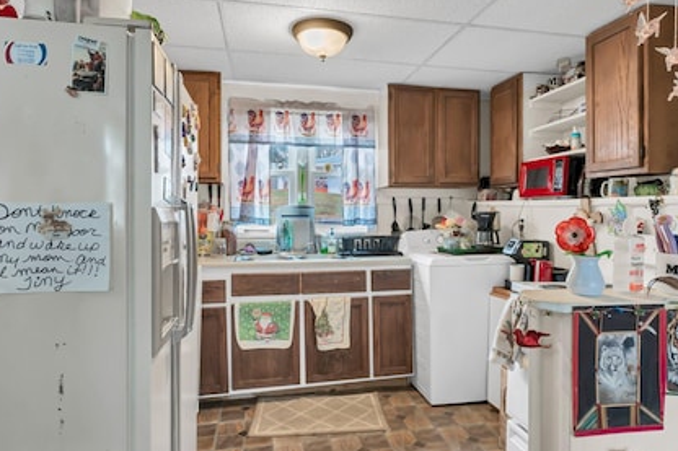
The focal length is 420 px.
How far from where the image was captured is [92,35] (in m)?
0.98

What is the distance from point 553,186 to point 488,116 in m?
1.13

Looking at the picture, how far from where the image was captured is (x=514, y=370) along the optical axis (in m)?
2.00

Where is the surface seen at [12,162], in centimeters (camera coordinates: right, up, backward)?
(-75, 15, -96)

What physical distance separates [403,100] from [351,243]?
4.14 feet

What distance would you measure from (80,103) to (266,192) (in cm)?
259

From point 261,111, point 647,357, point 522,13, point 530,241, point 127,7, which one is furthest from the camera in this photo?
point 261,111

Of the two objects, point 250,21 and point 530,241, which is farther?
point 530,241

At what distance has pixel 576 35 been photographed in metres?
2.48

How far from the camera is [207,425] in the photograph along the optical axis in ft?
8.63

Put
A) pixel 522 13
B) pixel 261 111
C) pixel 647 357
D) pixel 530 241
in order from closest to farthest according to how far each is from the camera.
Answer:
pixel 647 357 < pixel 522 13 < pixel 530 241 < pixel 261 111

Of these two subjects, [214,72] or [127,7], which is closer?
[127,7]

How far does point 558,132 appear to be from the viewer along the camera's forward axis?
123 inches

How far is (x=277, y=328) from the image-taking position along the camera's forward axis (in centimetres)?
288

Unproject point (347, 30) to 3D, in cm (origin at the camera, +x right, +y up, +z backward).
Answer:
(5, 111, -236)

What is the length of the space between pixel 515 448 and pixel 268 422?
1457 millimetres

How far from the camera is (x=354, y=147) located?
3688 millimetres

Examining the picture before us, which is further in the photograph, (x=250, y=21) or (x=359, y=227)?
(x=359, y=227)

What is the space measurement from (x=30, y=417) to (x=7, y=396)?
0.24 feet

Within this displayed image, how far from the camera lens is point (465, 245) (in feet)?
10.4

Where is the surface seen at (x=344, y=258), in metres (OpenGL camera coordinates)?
(0.05, -0.25, -3.20)

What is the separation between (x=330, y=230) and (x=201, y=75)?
1608mm

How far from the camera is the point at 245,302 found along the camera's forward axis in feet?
9.37
